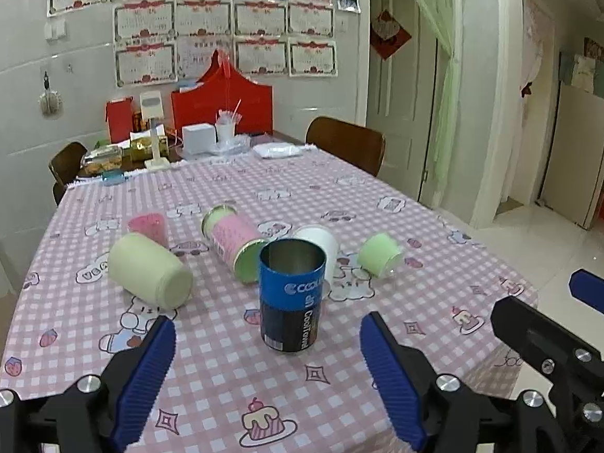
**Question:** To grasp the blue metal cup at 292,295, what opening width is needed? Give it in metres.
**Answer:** About 0.062 metres, judging by the image.

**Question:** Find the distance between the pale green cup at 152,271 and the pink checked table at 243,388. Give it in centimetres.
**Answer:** 17.6 centimetres or so.

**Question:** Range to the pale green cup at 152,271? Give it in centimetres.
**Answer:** Depth: 37.1 centimetres.

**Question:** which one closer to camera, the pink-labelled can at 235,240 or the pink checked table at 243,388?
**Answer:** I'd say the pink checked table.

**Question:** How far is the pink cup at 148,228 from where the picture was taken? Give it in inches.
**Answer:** 18.1 inches or so.

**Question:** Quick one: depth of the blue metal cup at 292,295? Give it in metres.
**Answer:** Roughly 0.294 metres from the viewpoint.

